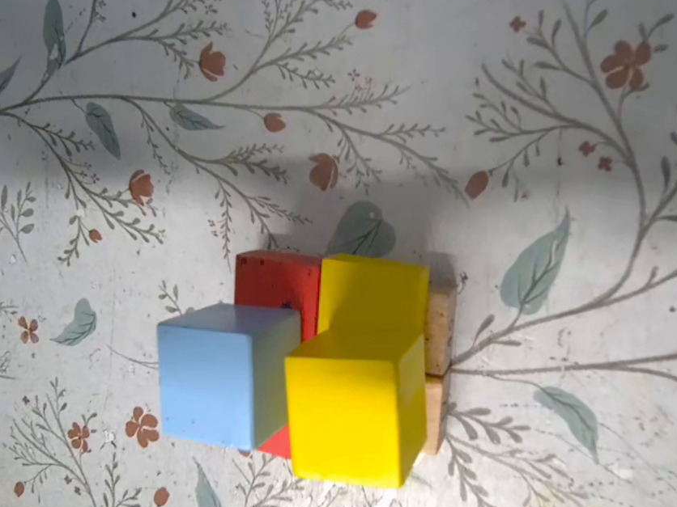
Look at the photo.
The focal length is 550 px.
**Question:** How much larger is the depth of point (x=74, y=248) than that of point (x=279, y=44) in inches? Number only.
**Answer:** 1.7

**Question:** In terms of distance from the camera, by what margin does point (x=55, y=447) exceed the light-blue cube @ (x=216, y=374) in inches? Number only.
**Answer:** 4.3

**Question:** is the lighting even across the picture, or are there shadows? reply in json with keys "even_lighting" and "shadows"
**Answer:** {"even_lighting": false, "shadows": true}

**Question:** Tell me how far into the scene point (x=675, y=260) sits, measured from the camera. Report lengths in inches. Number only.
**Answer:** 6.0

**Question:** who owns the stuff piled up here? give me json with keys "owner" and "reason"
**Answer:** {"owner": null, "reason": "can't tell who owns it from a photo"}

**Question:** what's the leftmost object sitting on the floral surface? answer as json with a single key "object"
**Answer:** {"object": "light blue cube"}

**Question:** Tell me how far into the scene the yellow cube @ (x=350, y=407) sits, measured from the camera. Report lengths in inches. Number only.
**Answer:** 5.1

